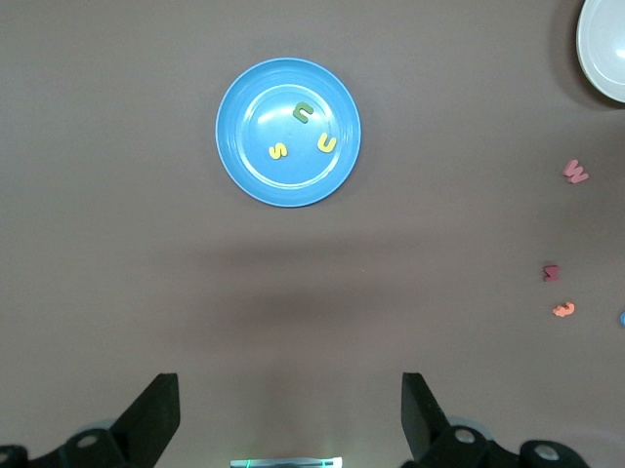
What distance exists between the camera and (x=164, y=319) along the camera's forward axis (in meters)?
0.593

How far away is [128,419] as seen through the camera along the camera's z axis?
0.115m

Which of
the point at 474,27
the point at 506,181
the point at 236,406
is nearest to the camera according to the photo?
the point at 474,27

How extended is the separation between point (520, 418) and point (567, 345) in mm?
150

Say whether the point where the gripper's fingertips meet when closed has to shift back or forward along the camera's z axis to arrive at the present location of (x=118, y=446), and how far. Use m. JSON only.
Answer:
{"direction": "back", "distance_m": 0.060}

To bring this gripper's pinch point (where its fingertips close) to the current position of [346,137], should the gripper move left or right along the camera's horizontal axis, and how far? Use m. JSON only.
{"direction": "right", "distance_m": 0.053}

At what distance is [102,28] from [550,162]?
65.4 cm

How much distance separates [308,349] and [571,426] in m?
0.481

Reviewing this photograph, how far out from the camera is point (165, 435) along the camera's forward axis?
0.137 m

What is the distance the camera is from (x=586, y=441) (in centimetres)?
65.8

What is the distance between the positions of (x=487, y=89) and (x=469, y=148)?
8.4 cm

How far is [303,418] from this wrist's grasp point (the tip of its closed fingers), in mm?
531

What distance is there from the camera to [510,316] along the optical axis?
60.3 centimetres

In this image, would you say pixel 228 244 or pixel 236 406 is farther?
pixel 236 406

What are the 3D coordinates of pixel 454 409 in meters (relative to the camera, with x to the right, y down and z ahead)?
(0.236, 0.290, 0.638)

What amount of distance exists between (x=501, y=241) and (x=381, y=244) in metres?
0.185

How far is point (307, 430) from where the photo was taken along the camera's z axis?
64.2 centimetres

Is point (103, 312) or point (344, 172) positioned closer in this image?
point (344, 172)

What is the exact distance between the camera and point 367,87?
20.62 inches

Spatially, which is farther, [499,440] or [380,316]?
[499,440]

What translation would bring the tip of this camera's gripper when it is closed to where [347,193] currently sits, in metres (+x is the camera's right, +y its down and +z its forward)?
(0.057, -0.128, 0.391)

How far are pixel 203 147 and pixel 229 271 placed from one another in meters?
0.186

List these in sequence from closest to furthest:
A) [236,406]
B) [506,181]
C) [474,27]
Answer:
[474,27]
[506,181]
[236,406]

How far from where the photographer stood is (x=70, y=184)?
1.789 feet

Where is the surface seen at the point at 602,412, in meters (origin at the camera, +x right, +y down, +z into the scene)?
(0.492, 0.301, 0.646)

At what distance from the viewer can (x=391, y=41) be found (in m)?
0.511

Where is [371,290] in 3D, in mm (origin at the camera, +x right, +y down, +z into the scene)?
(87, 80, 589)
